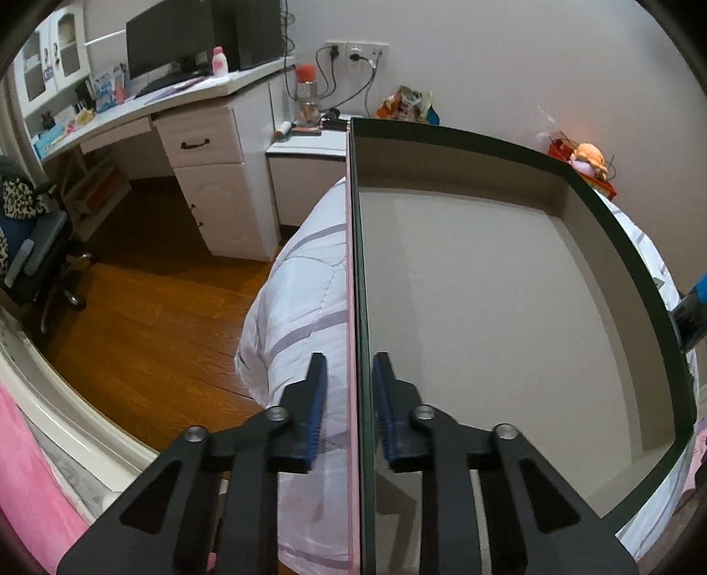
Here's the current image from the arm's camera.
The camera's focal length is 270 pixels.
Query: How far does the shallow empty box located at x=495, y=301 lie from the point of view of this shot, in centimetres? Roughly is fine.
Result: 15 centimetres
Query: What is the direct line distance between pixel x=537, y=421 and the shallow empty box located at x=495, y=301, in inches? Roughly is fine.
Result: 3 inches
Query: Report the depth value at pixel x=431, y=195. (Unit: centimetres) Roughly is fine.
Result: 22 centimetres
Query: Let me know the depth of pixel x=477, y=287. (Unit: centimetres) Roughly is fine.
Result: 16 centimetres
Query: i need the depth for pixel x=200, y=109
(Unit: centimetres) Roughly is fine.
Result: 54 centimetres
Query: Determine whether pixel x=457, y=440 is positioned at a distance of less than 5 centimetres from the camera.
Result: no
